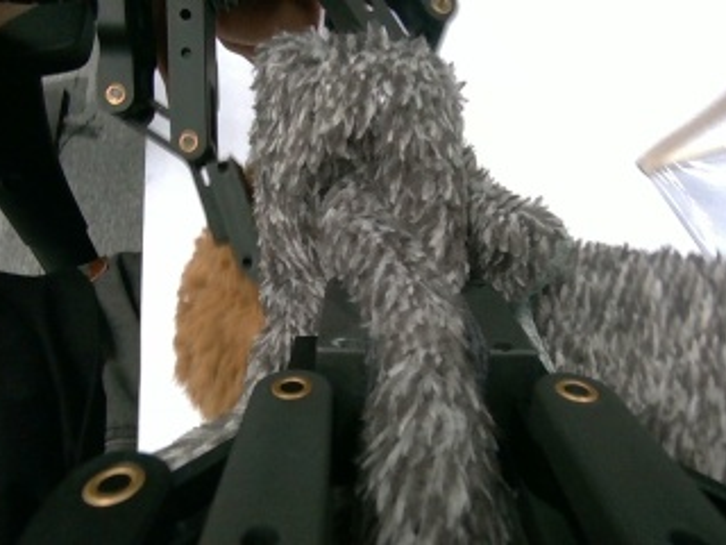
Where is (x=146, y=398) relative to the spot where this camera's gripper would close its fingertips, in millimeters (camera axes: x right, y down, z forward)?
(-114, 56, 128)

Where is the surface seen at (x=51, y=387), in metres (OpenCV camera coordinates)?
(-0.196, 0.072, 0.305)

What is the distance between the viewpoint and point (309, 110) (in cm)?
9.5

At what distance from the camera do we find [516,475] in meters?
0.073

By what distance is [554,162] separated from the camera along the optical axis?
0.992 ft

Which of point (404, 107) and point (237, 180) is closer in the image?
point (404, 107)

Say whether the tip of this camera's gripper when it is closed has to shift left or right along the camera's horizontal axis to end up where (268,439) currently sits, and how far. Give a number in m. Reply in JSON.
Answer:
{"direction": "left", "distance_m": 0.019}

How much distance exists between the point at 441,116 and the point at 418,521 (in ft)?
0.228

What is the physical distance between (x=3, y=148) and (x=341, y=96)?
42.2 centimetres

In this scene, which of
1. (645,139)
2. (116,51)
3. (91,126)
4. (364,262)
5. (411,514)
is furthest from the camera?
(91,126)

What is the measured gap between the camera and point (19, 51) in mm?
316

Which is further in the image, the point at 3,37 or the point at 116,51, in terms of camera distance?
the point at 3,37

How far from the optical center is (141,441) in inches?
9.09

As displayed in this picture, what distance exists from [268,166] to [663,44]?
0.373 metres

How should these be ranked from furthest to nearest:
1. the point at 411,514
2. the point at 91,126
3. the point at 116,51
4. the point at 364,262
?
the point at 91,126 > the point at 116,51 > the point at 364,262 > the point at 411,514

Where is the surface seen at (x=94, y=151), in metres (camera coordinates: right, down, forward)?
(-0.674, -0.305, 1.221)

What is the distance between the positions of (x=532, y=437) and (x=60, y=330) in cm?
36.6

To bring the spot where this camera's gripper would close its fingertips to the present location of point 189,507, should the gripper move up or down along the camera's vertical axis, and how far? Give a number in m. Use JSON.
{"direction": "down", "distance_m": 0.024}

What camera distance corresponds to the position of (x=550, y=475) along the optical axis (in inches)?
2.48

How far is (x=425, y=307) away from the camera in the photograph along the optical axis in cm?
8.0

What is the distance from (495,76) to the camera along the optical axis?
13.37 inches

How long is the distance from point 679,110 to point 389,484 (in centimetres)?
35.2

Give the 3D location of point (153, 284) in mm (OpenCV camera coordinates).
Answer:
(-116, 7, 270)

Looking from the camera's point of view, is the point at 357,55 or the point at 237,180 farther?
the point at 237,180

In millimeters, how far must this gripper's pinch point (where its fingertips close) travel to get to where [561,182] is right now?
222

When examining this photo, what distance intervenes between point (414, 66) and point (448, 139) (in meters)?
0.017

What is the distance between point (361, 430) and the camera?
0.074 meters
